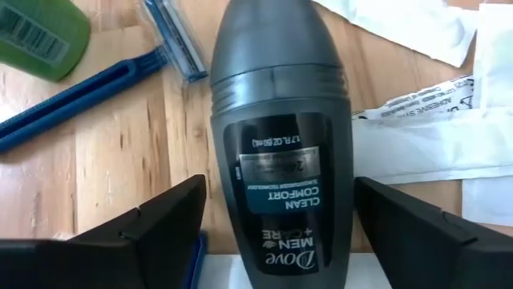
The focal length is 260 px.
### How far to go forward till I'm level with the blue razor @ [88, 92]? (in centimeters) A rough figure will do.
2 centimeters

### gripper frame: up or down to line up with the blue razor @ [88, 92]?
Up

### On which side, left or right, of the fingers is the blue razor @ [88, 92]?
Left

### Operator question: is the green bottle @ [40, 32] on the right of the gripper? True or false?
False

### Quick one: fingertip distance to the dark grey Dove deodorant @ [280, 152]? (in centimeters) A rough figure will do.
4 centimeters

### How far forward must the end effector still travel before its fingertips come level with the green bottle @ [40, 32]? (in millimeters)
18 millimeters

